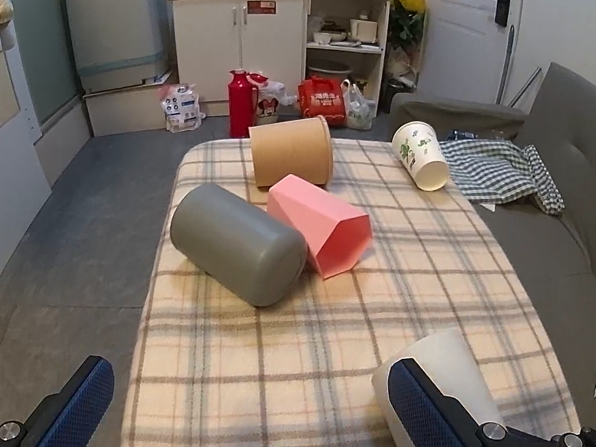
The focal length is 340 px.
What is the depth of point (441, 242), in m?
0.332
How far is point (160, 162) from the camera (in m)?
1.481
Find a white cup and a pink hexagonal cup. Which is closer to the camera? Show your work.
White cup: pixel (414, 142), depth: about 38.9 cm
Pink hexagonal cup: pixel (336, 230), depth: about 26.3 cm
Compare the depths: 26.3 < 38.9
Closer: pink hexagonal cup
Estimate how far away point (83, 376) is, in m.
0.090
